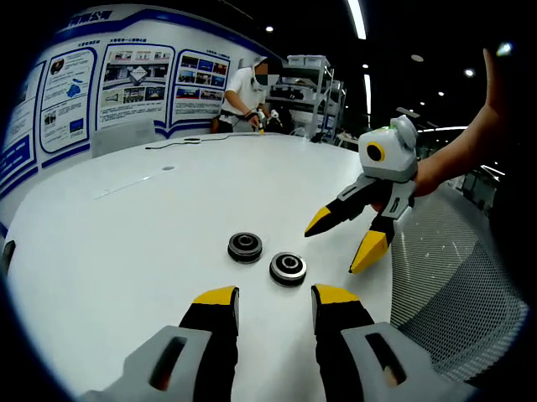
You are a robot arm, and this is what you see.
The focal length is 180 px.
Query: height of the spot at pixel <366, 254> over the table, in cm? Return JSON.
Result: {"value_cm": 6.6}
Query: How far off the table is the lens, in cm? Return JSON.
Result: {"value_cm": 16.6}
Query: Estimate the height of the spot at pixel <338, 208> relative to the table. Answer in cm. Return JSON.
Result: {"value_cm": 6.7}
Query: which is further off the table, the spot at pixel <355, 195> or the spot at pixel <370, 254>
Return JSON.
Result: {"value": "spot at pixel <355, 195>"}
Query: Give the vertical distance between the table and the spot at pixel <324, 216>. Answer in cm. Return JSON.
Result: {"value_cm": 5.4}
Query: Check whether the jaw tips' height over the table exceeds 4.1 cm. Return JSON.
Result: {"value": true}
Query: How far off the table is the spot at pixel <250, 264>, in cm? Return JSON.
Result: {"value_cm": 0.0}
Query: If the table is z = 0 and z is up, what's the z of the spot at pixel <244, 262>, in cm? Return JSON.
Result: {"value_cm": 0.0}
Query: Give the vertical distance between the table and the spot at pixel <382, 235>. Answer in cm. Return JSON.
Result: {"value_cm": 8.4}
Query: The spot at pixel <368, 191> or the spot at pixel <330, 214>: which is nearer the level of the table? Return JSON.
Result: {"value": "spot at pixel <330, 214>"}
